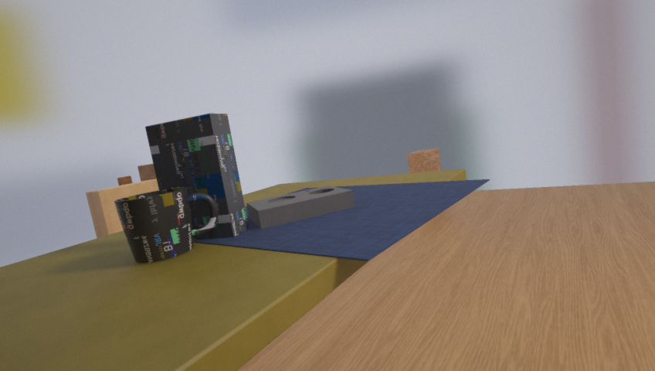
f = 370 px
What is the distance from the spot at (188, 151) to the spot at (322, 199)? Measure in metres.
0.208
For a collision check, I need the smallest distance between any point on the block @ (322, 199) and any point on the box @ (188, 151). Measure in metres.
0.015
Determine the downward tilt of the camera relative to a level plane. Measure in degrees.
7
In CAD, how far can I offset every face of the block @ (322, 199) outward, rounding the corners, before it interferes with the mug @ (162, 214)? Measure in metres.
0.061
